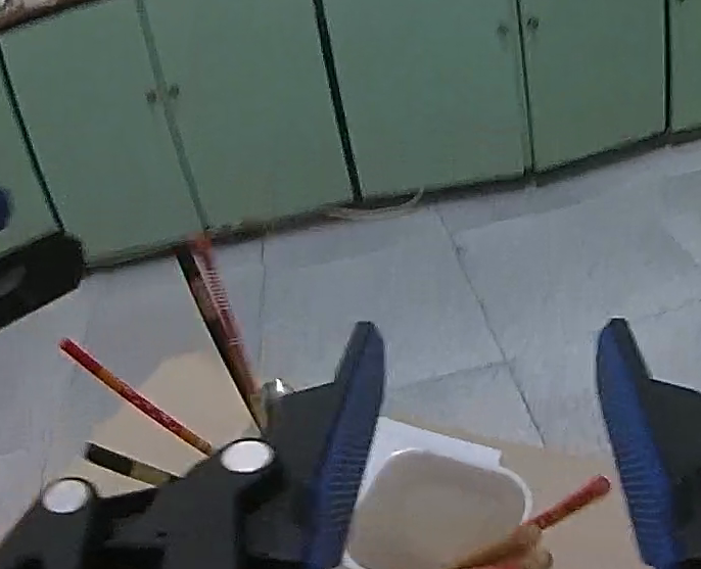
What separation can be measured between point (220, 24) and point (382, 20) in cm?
40.1

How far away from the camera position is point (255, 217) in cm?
171.9

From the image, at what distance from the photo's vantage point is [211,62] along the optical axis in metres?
1.466

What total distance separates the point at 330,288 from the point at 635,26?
3.485 ft

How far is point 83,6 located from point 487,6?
1.022 meters

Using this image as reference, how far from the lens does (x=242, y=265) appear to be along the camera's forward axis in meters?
1.672

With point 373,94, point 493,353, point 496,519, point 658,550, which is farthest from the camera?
point 373,94

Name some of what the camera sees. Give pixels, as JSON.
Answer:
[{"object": "holder", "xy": [448, 551]}]

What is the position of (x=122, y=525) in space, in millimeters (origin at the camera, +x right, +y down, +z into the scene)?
(-33, 34, 81)

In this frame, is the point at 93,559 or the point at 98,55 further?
the point at 98,55

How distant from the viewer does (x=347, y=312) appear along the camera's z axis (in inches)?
56.01

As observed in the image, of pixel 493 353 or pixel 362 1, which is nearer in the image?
pixel 493 353

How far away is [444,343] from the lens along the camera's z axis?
126.8cm

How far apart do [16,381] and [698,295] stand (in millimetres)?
1624

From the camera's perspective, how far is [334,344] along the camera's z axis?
1338 millimetres

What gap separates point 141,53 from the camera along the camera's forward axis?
1.439m

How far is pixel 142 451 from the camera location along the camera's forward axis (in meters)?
0.491

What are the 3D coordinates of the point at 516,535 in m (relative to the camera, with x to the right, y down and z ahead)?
(0.041, 0.070, 0.158)
